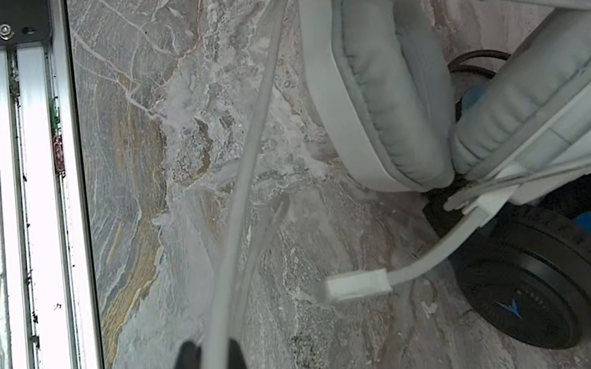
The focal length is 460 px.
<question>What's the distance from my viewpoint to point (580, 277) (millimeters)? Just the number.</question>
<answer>352</answer>
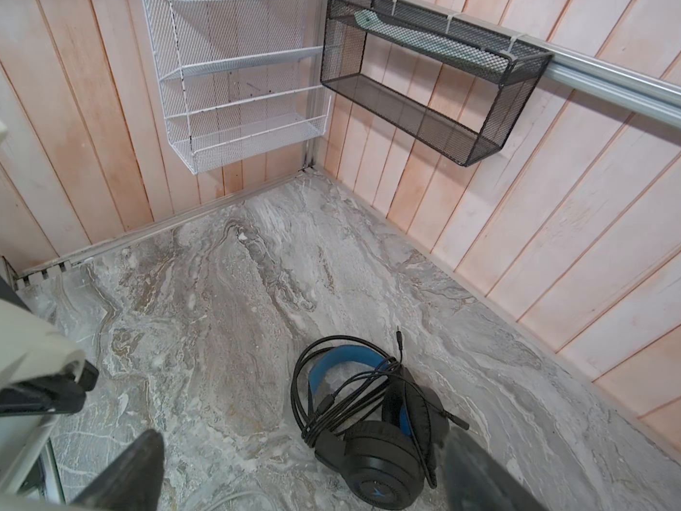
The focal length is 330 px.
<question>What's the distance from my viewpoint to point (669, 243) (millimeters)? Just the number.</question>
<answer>502</answer>
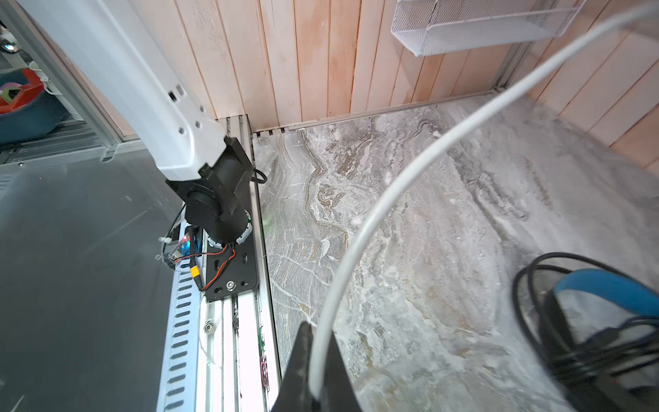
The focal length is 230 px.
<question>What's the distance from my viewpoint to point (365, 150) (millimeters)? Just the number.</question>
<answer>483</answer>
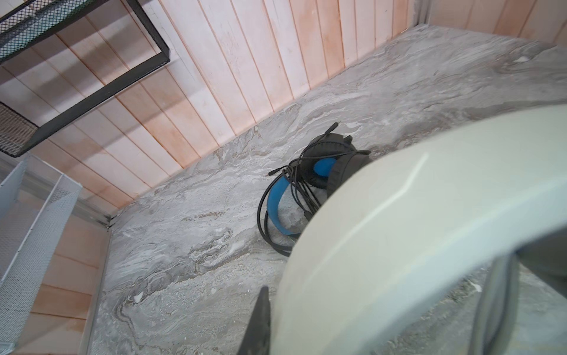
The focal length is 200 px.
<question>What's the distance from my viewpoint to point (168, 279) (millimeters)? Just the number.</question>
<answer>409</answer>
